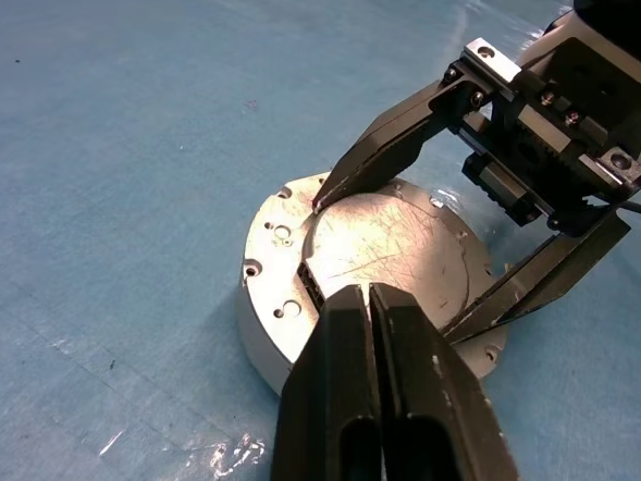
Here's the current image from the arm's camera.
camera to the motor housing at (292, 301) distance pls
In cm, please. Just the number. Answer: 12.8
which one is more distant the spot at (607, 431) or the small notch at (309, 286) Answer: spot at (607, 431)
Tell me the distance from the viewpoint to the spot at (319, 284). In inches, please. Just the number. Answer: 4.9
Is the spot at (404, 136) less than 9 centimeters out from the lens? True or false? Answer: false
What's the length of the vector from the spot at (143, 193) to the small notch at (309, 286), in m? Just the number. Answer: 0.109
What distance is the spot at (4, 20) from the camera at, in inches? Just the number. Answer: 10.6
